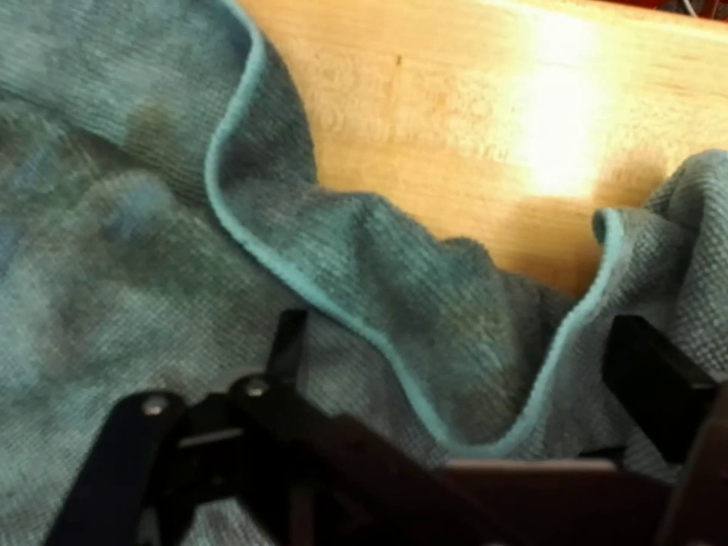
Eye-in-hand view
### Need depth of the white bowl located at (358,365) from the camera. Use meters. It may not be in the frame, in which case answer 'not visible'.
not visible

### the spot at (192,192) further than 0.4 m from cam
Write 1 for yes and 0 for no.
0

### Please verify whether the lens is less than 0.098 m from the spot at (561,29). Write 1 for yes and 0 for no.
0

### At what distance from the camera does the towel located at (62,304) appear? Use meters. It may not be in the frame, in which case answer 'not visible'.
0.162 m

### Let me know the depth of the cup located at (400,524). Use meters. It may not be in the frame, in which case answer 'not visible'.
not visible

